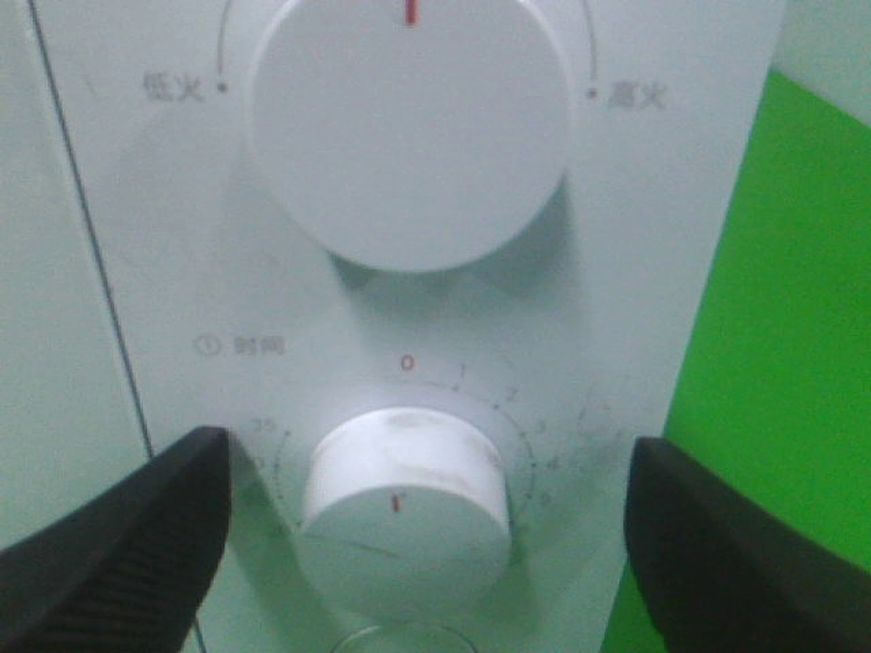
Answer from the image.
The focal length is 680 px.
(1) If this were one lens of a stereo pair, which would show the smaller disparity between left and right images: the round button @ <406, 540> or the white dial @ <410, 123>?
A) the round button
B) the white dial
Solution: A)
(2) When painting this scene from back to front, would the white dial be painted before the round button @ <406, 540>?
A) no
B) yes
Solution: A)
